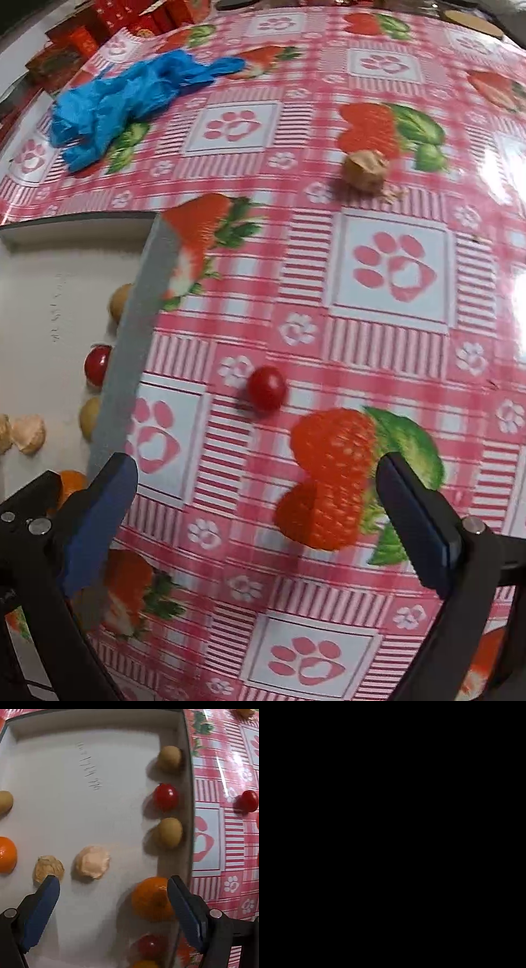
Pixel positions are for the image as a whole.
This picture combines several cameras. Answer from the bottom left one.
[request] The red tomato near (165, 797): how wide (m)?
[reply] I'd put it at 0.025 metres.
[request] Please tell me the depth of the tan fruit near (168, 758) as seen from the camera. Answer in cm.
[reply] 14.6 centimetres from the camera.
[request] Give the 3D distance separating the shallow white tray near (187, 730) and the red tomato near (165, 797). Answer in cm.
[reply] 6.9 centimetres
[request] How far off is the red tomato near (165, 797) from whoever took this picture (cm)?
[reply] Roughly 14.8 centimetres from the viewpoint.
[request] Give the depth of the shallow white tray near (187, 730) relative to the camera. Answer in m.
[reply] Estimated at 0.134 metres.
